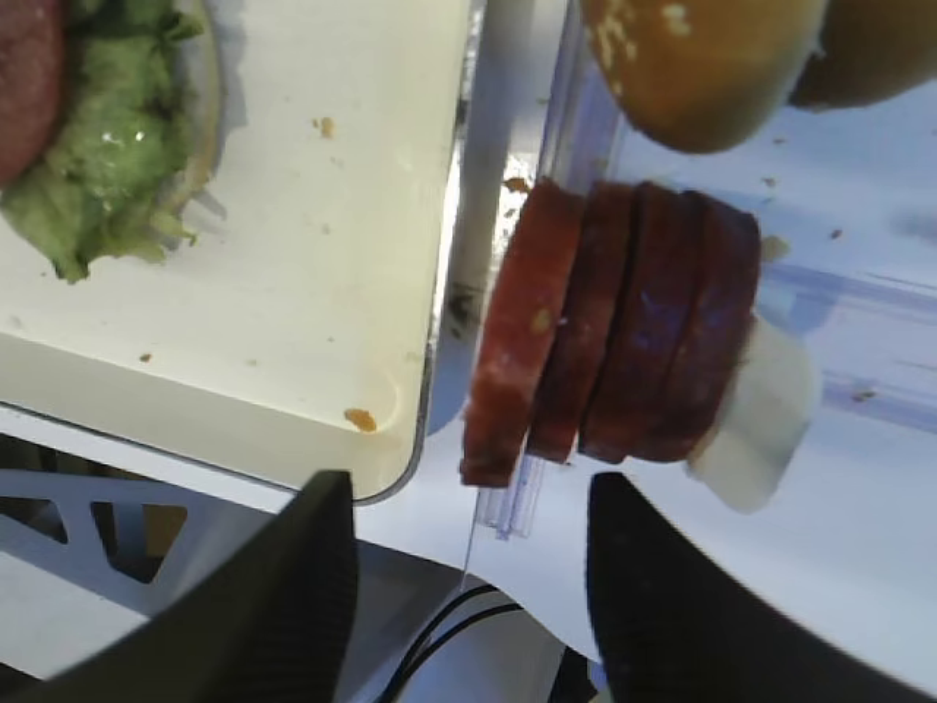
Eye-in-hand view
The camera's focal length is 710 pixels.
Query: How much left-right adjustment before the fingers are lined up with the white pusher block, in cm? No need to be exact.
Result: Right by 6 cm.
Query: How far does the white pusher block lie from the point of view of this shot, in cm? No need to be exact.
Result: 14 cm.
